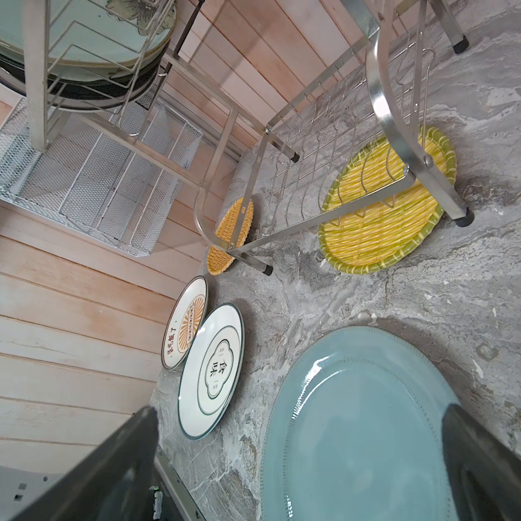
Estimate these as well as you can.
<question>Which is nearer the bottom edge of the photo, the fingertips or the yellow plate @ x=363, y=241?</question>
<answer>the fingertips</answer>
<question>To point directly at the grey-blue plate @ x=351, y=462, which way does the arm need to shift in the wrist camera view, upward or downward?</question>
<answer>down</answer>
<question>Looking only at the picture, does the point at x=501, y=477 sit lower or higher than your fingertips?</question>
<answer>lower</answer>
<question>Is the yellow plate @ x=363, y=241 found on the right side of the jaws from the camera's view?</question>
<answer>yes</answer>
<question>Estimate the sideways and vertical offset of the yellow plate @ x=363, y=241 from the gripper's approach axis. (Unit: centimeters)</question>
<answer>7.9 centimeters right, then 5.1 centimeters down</answer>
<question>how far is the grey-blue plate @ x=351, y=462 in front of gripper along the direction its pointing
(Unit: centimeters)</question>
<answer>around 8.8 centimeters</answer>
